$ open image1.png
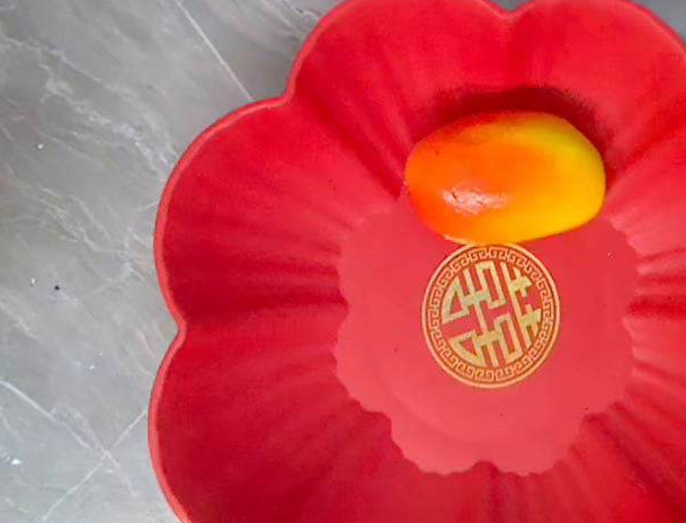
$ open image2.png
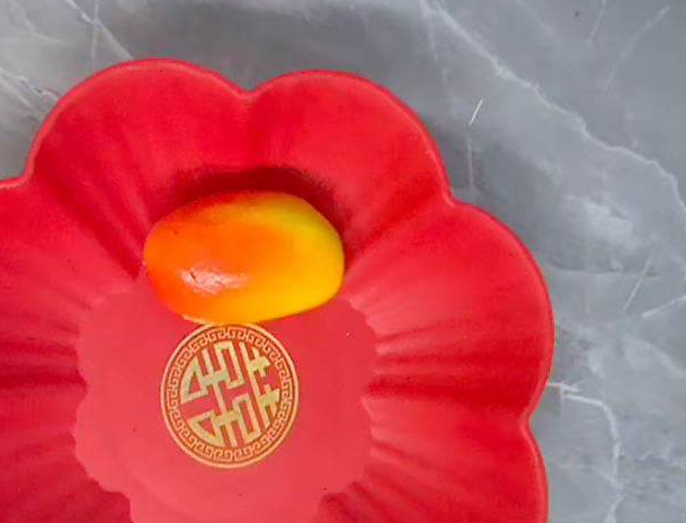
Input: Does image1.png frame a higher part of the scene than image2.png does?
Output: No.
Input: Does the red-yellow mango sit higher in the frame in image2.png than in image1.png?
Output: No.
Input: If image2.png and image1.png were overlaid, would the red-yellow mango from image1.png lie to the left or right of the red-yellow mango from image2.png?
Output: Right.
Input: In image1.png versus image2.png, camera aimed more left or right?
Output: Left.
